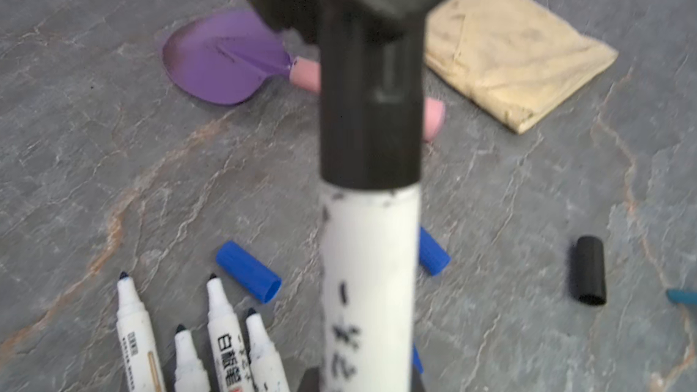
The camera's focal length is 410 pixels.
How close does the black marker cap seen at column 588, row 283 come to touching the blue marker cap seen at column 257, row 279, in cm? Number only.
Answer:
16
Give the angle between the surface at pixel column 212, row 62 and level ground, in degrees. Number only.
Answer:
32
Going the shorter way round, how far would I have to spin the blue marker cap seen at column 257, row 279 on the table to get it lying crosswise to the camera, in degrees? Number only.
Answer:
34
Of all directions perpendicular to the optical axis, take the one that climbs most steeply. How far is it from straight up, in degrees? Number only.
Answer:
59
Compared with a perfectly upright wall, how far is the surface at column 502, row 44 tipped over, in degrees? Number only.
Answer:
85
